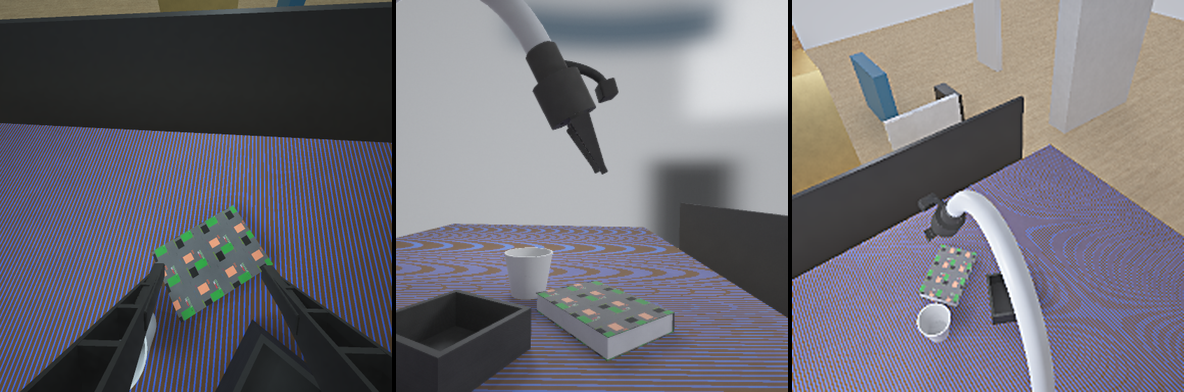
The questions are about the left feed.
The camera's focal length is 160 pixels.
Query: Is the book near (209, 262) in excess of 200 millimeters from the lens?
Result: yes
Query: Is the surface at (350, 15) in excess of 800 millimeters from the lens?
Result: no
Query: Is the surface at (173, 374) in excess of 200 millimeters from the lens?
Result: yes
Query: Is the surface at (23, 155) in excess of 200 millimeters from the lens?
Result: yes
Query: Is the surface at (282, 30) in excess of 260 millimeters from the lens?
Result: yes
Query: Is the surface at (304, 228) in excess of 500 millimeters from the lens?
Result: no
